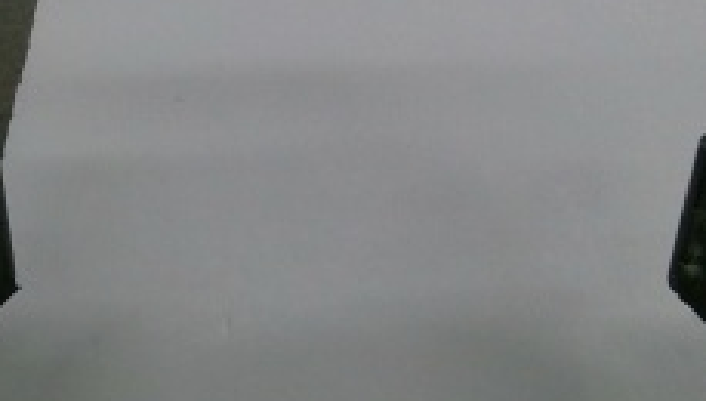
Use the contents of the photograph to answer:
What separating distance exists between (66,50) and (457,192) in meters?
0.12

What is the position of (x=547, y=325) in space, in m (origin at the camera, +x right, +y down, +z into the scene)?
(0.041, 0.027, 0.153)

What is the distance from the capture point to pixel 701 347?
0.499 feet

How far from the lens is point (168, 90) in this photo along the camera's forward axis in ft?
0.58

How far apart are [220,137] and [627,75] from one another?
4.36 inches

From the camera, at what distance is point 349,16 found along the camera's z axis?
0.19 metres

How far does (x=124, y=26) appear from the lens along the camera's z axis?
0.19 m

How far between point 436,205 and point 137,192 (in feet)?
0.24

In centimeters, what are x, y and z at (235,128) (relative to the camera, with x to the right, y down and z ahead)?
(-3.1, -1.9, 17.3)

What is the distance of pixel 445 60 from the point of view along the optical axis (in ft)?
0.62

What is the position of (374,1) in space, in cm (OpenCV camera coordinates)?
(0.6, -5.9, 19.7)

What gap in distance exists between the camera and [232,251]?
156 millimetres

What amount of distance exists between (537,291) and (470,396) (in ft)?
0.10

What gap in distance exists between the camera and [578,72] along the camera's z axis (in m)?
0.19

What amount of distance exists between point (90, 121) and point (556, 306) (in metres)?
0.12

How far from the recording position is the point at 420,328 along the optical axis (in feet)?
0.49

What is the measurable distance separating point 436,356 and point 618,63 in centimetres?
9.9

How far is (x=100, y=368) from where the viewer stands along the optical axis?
0.460ft
